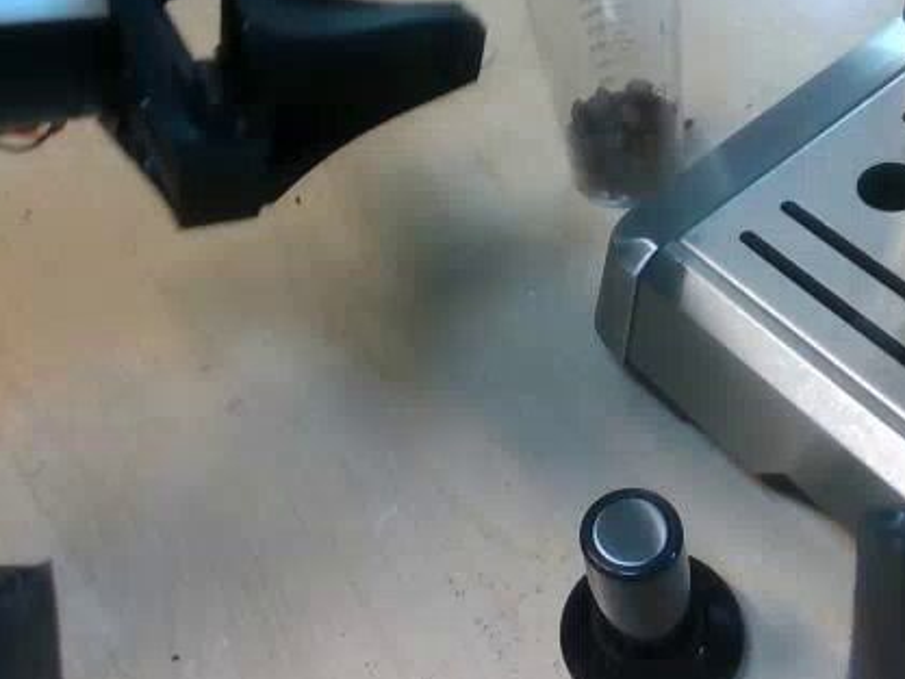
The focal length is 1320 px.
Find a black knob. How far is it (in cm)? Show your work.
Position in the image: (654, 636)
Edges: (567, 665), (708, 568)
Apparent size = sqrt((708 - 567)^2 + (665 - 568)^2) = 171 px
Real size ≈ 4.8 cm
Distance from the camera = focal length * real size / apparent size = 1320 * 4.8 / 171 = 37.1 cm
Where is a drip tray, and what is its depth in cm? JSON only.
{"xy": [880, 322], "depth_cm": 35.3}
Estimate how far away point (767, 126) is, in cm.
40.6
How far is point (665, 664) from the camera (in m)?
0.356
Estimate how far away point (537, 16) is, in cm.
41.0
